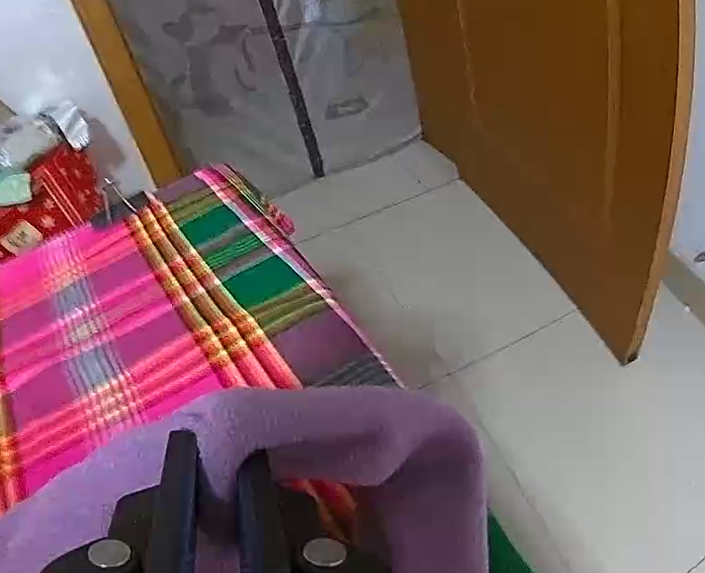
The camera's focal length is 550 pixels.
<question>Need the farther of pixel x=158, y=312 and pixel x=570, y=424 from the camera.
(1) pixel x=158, y=312
(2) pixel x=570, y=424</question>
<answer>2</answer>
<question>Work out how far pixel x=551, y=41 is from the camera's viewpoint.
(1) 890 mm
(2) 1322 mm</question>
<answer>1</answer>
<question>what is distance of pixel x=57, y=354 to the camera
(1) 751 mm
(2) 461 mm
(3) 283 mm</question>
<answer>3</answer>
<question>Tell me how far into the scene pixel x=488, y=10 sits, measured from the camera.
(1) 1047 mm
(2) 1694 mm</question>
<answer>1</answer>
<question>Tell me if pixel x=572, y=469 is nearer to the camera than 2000 mm.
(1) No
(2) Yes</question>
<answer>2</answer>
